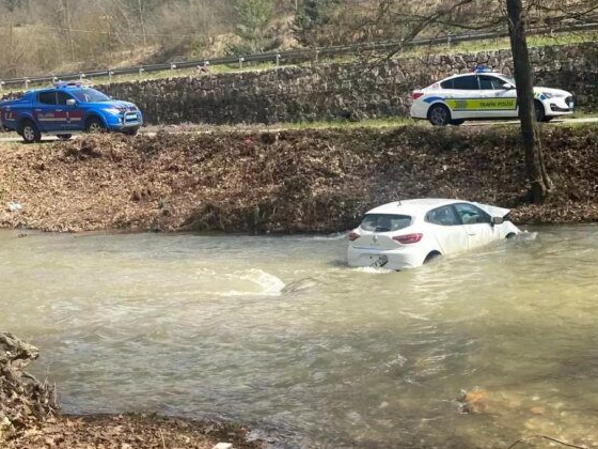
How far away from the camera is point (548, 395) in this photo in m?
7.84

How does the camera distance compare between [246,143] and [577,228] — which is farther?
[246,143]

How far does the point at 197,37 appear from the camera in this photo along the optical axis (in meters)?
57.5

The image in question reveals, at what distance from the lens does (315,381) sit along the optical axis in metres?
8.91

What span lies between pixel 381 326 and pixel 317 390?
2.61 meters

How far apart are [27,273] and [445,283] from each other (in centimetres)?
920

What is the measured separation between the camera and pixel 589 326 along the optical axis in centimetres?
1017

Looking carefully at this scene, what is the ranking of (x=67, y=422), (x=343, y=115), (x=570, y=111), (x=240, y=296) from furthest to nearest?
(x=343, y=115), (x=570, y=111), (x=240, y=296), (x=67, y=422)

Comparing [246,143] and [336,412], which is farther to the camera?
[246,143]

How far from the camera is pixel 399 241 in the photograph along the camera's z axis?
13.8m

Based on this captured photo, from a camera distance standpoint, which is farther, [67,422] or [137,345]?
[137,345]

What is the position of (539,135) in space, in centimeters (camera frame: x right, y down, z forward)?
(635, -235, 1987)

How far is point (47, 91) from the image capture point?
29.1 meters

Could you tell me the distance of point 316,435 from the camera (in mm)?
7366

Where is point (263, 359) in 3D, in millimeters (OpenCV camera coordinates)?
(-468, 1766, 9870)

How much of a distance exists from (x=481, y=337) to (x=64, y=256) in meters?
11.8

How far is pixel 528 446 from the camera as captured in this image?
6.67 m

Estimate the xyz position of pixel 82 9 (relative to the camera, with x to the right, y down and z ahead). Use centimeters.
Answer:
(-1880, -1871, 6573)

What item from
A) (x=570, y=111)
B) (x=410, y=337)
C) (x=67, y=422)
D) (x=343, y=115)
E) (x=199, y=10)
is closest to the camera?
(x=67, y=422)

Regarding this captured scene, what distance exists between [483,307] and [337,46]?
1136 cm

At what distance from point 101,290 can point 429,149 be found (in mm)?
11393

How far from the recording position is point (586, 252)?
1487 centimetres

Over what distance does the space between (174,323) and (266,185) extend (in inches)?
455
